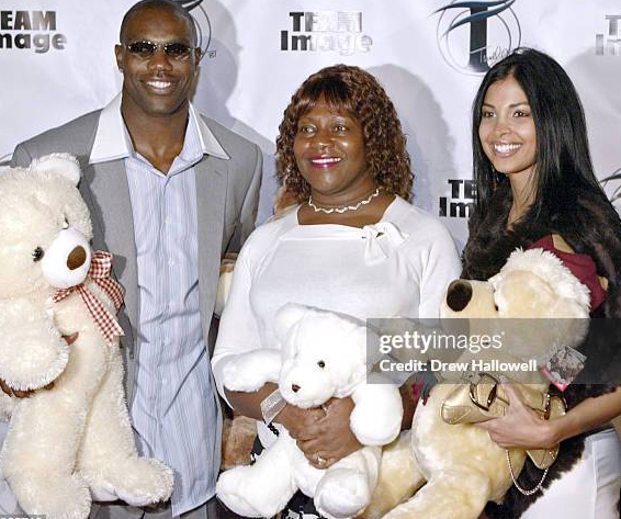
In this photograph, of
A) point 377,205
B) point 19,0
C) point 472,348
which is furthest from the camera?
point 19,0

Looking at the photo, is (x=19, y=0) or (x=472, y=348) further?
(x=19, y=0)

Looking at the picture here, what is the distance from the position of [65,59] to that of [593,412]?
6.37 feet

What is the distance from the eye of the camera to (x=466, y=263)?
205 centimetres

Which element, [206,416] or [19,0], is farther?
[19,0]

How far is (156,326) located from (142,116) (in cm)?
56

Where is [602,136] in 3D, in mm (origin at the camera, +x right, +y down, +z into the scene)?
(917, -385, 2787)

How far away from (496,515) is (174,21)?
4.79 ft

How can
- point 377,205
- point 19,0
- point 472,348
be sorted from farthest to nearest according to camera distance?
1. point 19,0
2. point 377,205
3. point 472,348

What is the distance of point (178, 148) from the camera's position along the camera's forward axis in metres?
2.37

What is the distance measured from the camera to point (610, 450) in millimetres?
1976

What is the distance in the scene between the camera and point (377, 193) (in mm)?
2213

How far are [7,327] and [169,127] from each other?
2.34 ft

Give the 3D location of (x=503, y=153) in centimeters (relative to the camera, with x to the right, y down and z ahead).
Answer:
(45, -25, 210)

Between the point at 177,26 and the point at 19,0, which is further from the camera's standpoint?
the point at 19,0

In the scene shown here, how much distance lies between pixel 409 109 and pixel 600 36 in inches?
24.5

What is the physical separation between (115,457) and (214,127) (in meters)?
0.93

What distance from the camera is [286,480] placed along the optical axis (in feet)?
6.43

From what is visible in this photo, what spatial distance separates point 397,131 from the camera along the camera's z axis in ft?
7.32

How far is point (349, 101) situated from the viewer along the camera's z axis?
2.13 meters

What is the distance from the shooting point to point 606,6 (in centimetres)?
274

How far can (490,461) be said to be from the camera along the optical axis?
187cm

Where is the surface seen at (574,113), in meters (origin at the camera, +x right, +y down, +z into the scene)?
(0.60, -0.33, 2.02)
